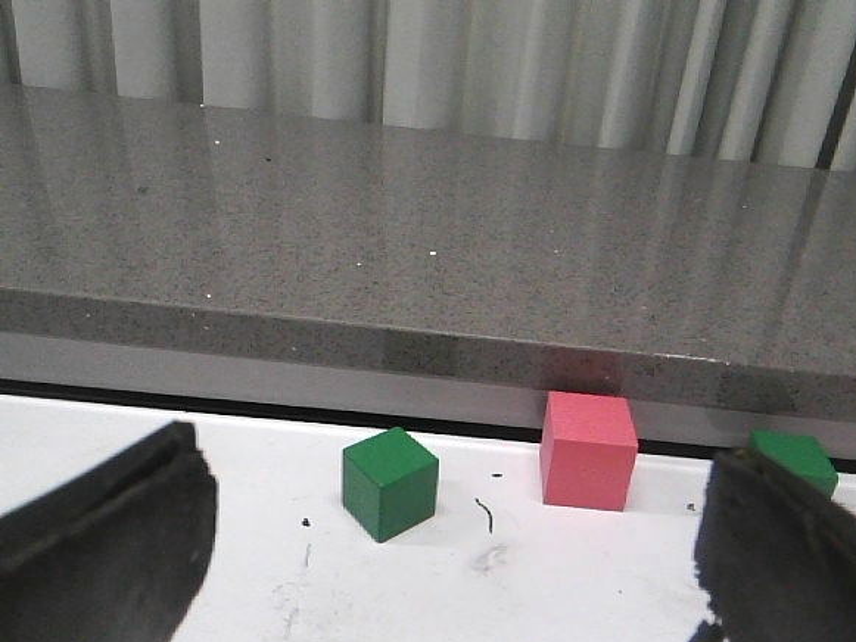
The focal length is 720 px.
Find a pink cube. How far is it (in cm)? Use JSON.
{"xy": [591, 442], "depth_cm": 50.0}
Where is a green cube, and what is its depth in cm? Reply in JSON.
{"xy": [391, 471], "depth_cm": 47.1}
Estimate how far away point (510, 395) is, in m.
0.572
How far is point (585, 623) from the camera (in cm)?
44.0
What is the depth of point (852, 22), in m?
1.000
